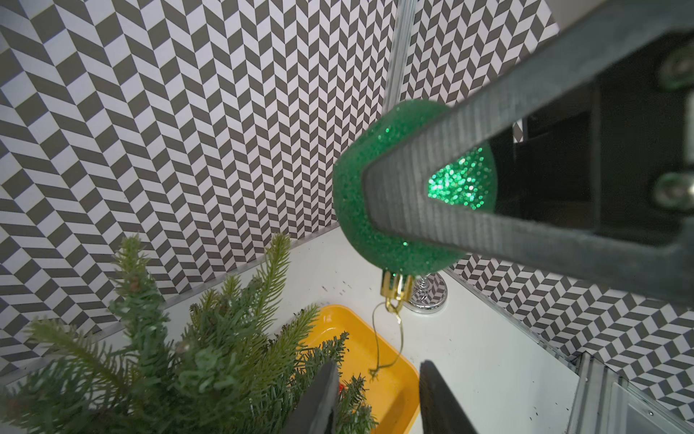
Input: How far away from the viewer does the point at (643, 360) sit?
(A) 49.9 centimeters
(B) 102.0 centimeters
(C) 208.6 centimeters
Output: A
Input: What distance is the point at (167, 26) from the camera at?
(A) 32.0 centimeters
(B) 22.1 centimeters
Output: A
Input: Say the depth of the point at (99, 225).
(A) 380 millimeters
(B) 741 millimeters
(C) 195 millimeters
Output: A
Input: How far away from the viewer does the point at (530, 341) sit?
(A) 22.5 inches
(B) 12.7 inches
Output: A
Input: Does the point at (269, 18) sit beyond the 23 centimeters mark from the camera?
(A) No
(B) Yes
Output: B
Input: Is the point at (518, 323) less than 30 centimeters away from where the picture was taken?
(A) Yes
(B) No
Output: B
